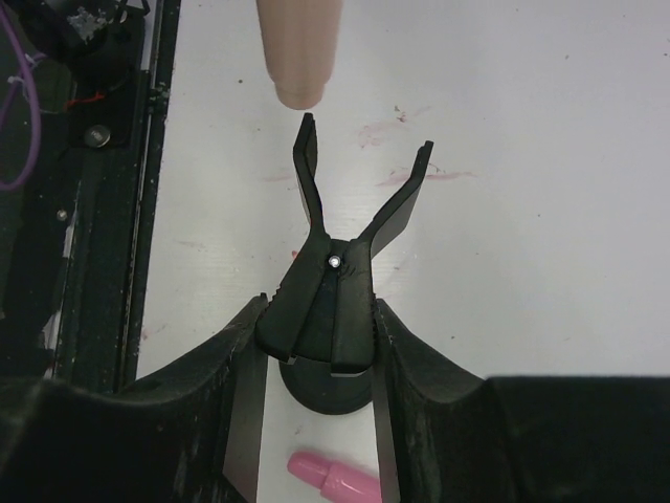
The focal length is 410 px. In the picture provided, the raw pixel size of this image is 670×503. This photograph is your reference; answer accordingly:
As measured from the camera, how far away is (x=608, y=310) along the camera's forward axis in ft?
1.40

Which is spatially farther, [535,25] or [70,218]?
[535,25]

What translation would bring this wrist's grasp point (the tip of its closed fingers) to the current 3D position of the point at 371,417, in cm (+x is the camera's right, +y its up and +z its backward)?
(3.8, -13.8, -24.5)

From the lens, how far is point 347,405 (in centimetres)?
38.8

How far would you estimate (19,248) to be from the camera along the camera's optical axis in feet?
1.44

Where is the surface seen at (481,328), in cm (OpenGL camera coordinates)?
(14.7, -7.6, -42.0)

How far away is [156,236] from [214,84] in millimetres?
205

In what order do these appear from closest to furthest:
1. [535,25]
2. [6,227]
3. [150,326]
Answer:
[150,326]
[6,227]
[535,25]

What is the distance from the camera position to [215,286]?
432mm

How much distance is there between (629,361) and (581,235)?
0.451ft

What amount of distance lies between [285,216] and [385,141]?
0.15 metres

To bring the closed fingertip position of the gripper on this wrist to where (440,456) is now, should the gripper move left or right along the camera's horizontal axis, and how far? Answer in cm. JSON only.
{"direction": "right", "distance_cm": 2.0}

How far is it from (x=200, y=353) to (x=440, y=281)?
36.8cm

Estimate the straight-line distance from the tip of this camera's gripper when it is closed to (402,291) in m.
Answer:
0.29

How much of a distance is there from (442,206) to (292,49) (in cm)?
33.2

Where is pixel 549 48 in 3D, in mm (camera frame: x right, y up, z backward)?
(274, 265, -526)

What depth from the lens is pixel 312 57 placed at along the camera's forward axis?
0.16 metres

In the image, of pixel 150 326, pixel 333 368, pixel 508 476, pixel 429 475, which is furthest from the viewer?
pixel 150 326

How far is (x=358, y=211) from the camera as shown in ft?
1.50

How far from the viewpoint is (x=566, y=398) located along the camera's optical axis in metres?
0.03

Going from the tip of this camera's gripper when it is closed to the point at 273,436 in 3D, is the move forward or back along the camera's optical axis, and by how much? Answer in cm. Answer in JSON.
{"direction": "forward", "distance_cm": 24.0}

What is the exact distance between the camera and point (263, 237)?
0.45 metres

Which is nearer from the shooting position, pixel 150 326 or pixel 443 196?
pixel 150 326

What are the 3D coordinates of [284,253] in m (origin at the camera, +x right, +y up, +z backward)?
(-0.058, 0.001, -0.443)

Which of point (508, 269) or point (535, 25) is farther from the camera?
point (535, 25)

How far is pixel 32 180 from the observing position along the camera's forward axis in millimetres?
464

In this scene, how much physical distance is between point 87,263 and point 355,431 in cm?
33.0
